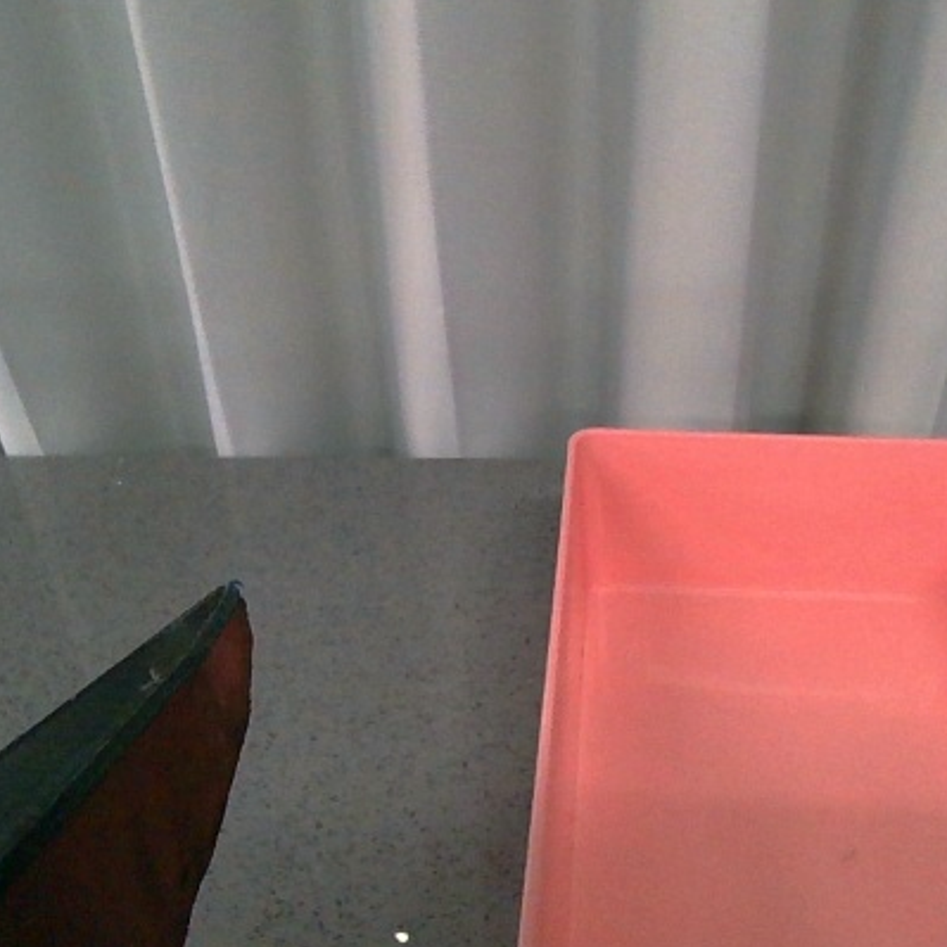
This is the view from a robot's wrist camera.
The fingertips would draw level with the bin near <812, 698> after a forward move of 26.2 cm.
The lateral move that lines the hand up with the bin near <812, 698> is 12.3 cm to the right.
